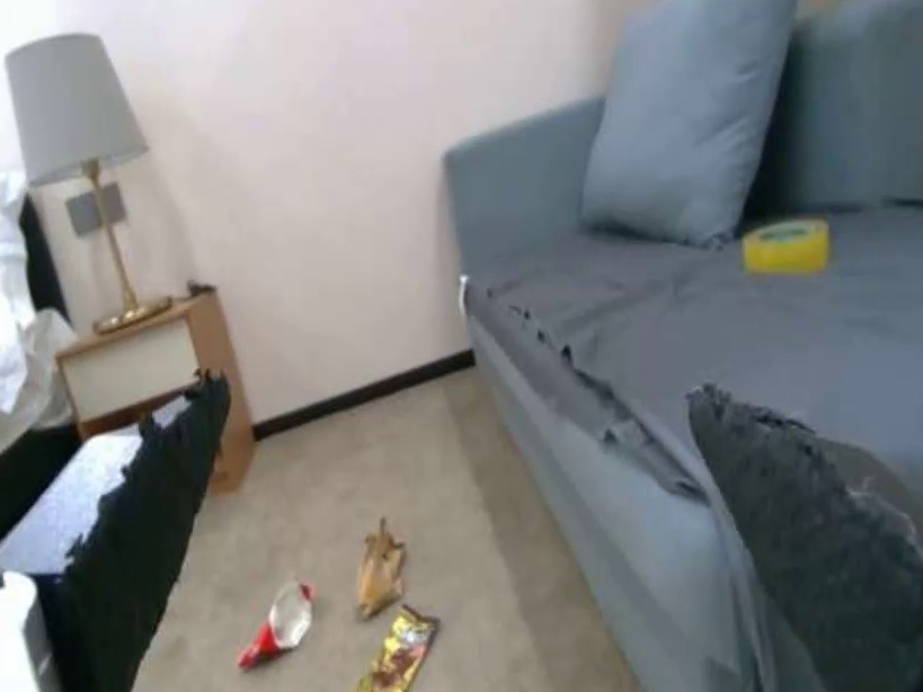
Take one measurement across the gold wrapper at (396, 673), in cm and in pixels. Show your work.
Physical span ≈ 7.0 cm
Edges: (374, 660), (410, 682)
Apparent span = √((410 - 374)² + (682 - 660)²) = 42 px
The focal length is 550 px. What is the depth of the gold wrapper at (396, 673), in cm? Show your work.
Distance from the camera = focal length · physical span / apparent span = 550 · 7.0 / 42 = 91.7 cm
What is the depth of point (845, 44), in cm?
101.2
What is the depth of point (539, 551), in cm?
105.1
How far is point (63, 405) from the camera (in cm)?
161.8
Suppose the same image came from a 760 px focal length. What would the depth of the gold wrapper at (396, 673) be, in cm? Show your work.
Distance from the camera = focal length · physical span / apparent span = 760 · 7.0 / 42 = 126.7 cm
